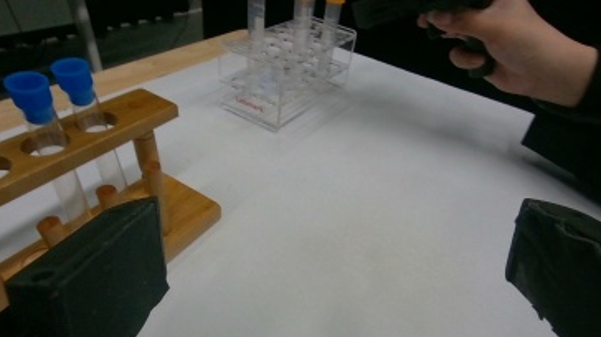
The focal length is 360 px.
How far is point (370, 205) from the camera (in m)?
0.31
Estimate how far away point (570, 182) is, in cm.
37.2
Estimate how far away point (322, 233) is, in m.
0.28
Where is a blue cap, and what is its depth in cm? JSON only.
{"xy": [70, 68], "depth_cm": 18.0}
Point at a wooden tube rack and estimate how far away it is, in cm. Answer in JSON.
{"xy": [137, 111], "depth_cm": 22.0}
